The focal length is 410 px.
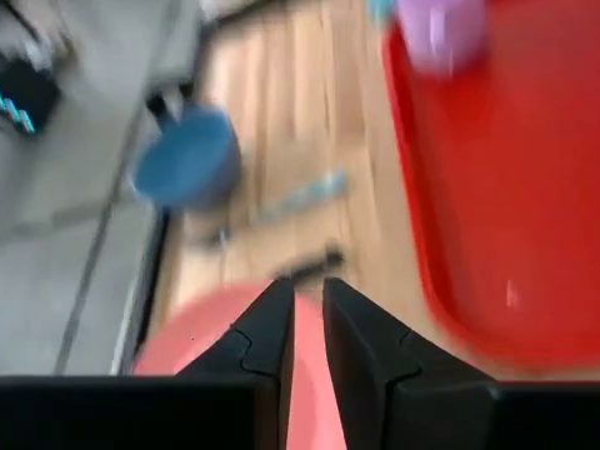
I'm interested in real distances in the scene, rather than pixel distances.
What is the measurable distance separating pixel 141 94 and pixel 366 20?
2.510m

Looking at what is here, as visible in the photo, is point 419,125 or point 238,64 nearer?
point 419,125

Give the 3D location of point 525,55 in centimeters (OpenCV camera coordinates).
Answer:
(23.5, -17.7, 43.5)

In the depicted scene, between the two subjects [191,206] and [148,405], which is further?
[191,206]

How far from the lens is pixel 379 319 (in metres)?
0.080

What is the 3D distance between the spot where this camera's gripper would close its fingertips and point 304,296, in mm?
292

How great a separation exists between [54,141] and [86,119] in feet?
1.034

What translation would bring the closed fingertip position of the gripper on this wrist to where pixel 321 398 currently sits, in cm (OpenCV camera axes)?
(1.4, 12.6, 23.1)

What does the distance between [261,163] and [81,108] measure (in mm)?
3136

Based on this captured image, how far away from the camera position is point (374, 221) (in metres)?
0.409

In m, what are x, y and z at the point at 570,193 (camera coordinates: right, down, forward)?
(0.221, -0.026, 0.342)

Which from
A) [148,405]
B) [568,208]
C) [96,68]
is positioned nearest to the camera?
[148,405]

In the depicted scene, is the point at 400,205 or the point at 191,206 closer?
the point at 400,205

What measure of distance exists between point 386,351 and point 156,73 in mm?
3114

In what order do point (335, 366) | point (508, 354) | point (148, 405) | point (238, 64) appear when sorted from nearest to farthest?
point (148, 405), point (335, 366), point (508, 354), point (238, 64)

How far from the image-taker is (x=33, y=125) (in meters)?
3.076

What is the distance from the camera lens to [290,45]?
25.30 inches

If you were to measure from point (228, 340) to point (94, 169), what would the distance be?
107.85 inches

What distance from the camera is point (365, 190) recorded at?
1.420 feet

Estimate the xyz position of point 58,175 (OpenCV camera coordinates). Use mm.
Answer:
(-1643, -335, 2642)

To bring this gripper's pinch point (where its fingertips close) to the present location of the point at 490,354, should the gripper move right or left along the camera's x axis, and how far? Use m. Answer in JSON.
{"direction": "right", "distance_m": 0.129}

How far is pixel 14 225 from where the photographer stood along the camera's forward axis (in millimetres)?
2535

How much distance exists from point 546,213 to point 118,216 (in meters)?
2.105

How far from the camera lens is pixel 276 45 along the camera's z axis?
659 millimetres

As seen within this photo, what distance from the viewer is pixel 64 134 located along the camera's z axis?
2.942 m

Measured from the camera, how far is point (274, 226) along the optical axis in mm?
461

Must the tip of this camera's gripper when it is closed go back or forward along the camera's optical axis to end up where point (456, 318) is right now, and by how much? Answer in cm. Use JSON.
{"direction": "forward", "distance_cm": 21.0}
